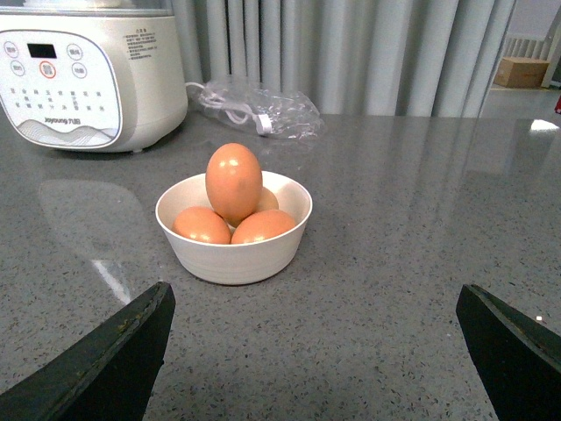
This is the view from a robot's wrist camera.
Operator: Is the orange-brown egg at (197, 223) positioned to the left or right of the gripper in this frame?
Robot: left
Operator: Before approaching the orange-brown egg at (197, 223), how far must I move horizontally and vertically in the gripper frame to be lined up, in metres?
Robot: left 0.069 m, down 0.062 m
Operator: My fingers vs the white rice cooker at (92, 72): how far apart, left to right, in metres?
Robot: left 0.219 m
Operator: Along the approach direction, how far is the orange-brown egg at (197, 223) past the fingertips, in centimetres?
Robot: 13.9 cm
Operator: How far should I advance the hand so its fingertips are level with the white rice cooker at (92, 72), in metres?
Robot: 0.334 m
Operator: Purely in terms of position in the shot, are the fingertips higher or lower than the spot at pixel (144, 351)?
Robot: higher
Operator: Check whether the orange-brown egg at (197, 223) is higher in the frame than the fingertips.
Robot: yes
